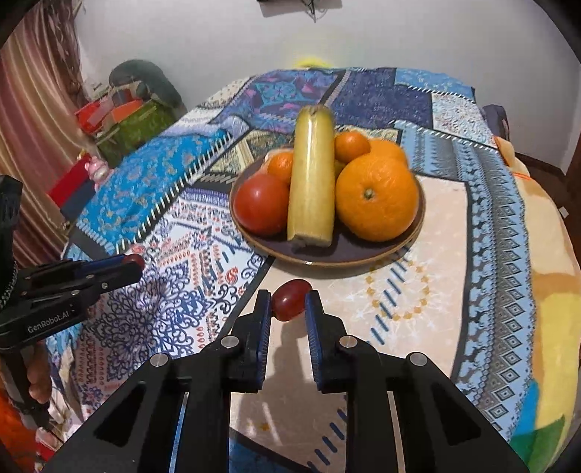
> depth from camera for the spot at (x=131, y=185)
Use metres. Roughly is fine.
0.29 m
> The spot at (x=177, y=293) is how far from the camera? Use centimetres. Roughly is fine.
19 cm
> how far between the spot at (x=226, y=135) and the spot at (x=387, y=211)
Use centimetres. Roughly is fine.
28 cm
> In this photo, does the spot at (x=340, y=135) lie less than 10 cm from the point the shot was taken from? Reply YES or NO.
NO
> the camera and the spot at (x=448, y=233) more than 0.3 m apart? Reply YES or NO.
NO
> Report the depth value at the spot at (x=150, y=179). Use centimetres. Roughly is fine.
29 cm
